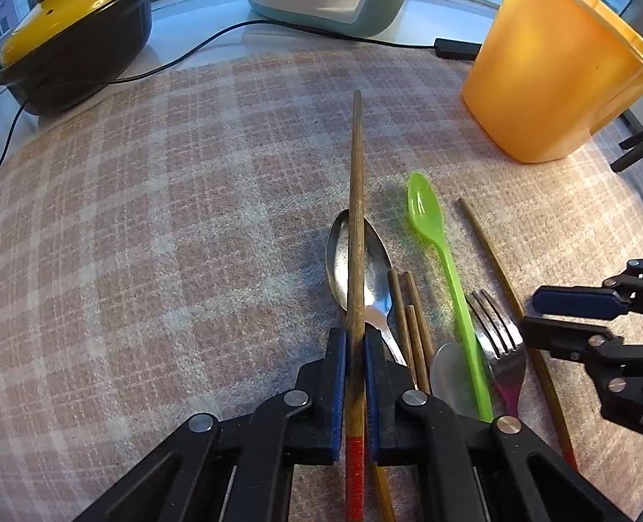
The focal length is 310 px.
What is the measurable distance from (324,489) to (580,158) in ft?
1.144

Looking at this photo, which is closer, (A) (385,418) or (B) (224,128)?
(A) (385,418)

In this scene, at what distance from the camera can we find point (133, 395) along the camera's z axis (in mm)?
110

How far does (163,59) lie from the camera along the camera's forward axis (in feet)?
0.633

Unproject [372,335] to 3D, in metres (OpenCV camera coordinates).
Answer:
(0.018, 0.028, 0.110)

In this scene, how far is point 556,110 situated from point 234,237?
206mm

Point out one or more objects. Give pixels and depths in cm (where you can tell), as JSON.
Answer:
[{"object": "fork", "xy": [495, 329], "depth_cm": 13.1}, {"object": "green plastic spoon", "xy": [444, 255], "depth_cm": 14.1}, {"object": "big orange tub", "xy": [555, 71], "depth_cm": 11.4}, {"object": "black pot", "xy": [73, 41]}, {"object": "black cord", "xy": [191, 52]}, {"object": "soft cloth", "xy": [152, 255], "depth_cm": 13.4}]

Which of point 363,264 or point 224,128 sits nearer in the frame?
point 363,264

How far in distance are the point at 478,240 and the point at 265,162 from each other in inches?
5.04

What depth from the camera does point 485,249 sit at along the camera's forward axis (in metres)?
0.157

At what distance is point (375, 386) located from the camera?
0.084 meters

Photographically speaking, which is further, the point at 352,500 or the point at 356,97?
the point at 356,97

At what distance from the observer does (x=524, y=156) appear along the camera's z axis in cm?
18.1

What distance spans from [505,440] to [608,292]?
119 mm

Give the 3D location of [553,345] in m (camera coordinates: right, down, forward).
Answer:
(0.110, 0.041, 0.111)

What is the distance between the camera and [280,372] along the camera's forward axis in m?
0.123

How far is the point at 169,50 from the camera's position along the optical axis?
198 mm

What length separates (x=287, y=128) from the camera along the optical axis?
171mm
